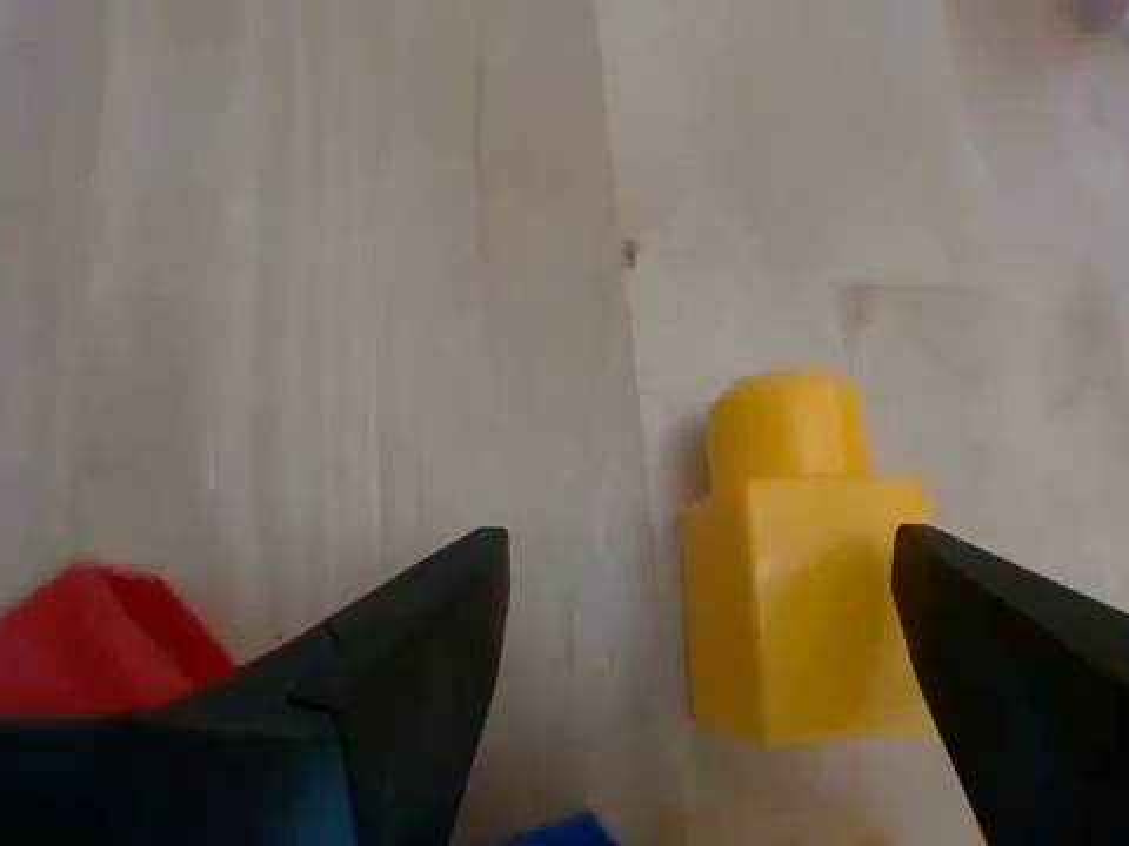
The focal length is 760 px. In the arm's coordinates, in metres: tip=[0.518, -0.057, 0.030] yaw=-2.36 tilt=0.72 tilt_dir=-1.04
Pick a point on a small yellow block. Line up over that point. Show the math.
Small yellow block: at (796, 565)
Spot straight below the gripper: (651, 582)
Offset right in the image ≈ 0.015 m
Offset up in the image ≈ -0.001 m
Image right, in the arm's axes = (cos(yaw), sin(yaw)) = (cos(-2.36), sin(-2.36)) = (-0.710, -0.704)
Image up, in the arm's axes = (-sin(yaw), cos(yaw)) = (0.704, -0.710)
Move = offset right × image right + offset up × image up = 0.015 × (-0.710, -0.704) + (-0.001) × (0.704, -0.710) = (-0.011, -0.010) m
New position = tip + move = (0.518, -0.057) + (-0.011, -0.010) = (0.507, -0.067) m
Distance to move = √((-0.011)² + (-0.010)²) = 0.015 m
Lined up before the move (within 0.02 m)? 0.015 < 0.02, so yes
